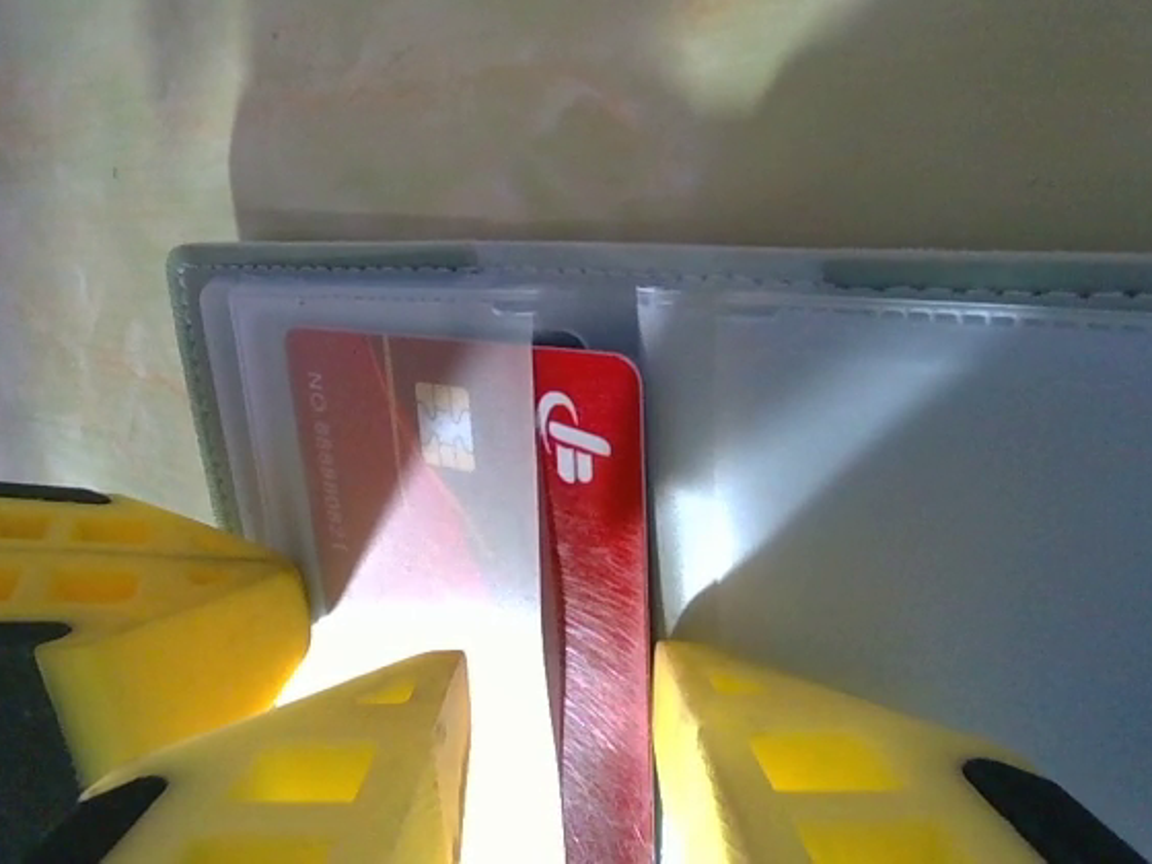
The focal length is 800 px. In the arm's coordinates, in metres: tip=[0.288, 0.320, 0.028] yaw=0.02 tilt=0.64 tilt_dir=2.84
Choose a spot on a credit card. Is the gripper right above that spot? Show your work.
Credit card: at (593, 494)
Spot straight below the gripper: (587, 661)
Error right in the image ~ 0.001 m
Error up in the image ~ 0.022 m
Image right, in the arm's axes = (cos(yaw), sin(yaw)) = (cos(0.02), sin(0.02)) = (1.000, 0.020)
Image up, in the arm's axes = (-sin(yaw), cos(yaw)) = (-0.020, 1.000)
Move = error right * image right + error up * image up = 0.001 * (1.000, 0.020) + 0.022 * (-0.020, 1.000) = (0.001, 0.022) m
Goal = tip + move = (0.288, 0.320) + (0.001, 0.022) = (0.289, 0.342) m
Distance to move = sqrt(0.001**2 + 0.022**2) = 0.022 m
Lined up (within 0.02 m)? 0.022 >= 0.02, so no
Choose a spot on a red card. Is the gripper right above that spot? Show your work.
Red card: at (593, 556)
Spot straight below the gripper: (587, 661)
Error right in the image ~ 0.001 m
Error up in the image ~ 0.014 m
Image right, in the arm's axes = (cos(yaw), sin(yaw)) = (cos(0.02), sin(0.02)) = (1.000, 0.020)
Image up, in the arm's axes = (-sin(yaw), cos(yaw)) = (-0.020, 1.000)
Move = error right * image right + error up * image up = 0.001 * (1.000, 0.020) + 0.014 * (-0.020, 1.000) = (0.001, 0.014) m
Goal = tip + move = (0.288, 0.320) + (0.001, 0.014) = (0.289, 0.334) m
Distance to move = sqrt(0.001**2 + 0.014**2) = 0.014 m
Lined up (within 0.02 m)? 0.014 < 0.02, so yes
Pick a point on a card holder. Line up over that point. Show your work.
Card holder: at (914, 266)
Spot straight below the gripper: (587, 661)
Error right in the image ~ 0.031 m
Error up in the image ~ 0.048 m
Image right, in the arm's axes = (cos(yaw), sin(yaw)) = (cos(0.02), sin(0.02)) = (1.000, 0.020)
Image up, in the arm's axes = (-sin(yaw), cos(yaw)) = (-0.020, 1.000)
Move = error right * image right + error up * image up = 0.031 * (1.000, 0.020) + 0.048 * (-0.020, 1.000) = (0.030, 0.049) m
Goal = tip + move = (0.288, 0.320) + (0.030, 0.049) = (0.318, 0.369) m
Distance to move = sqrt(0.030**2 + 0.049**2) = 0.057 m
Lined up to begin with (within 0.02 m)? 0.057 >= 0.02, so no
